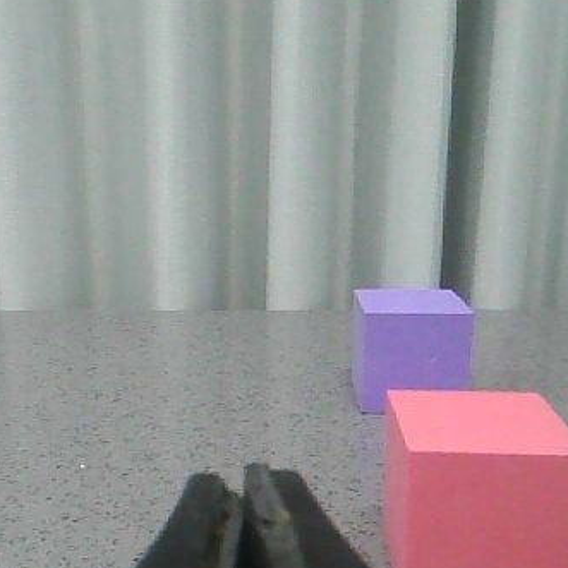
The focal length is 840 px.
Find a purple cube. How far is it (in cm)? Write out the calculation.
Location: (412, 332)
Endpoints: (354, 350), (471, 350)
Apparent size = 471 - 354 = 117 px
Actual size: about 6.4 cm
Distance from the camera = focal length * actual size / apparent size = 840 * 6.4 / 117 = 45.9 cm
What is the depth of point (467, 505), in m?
0.29
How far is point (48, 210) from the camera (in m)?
0.71
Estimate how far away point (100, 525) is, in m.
0.36
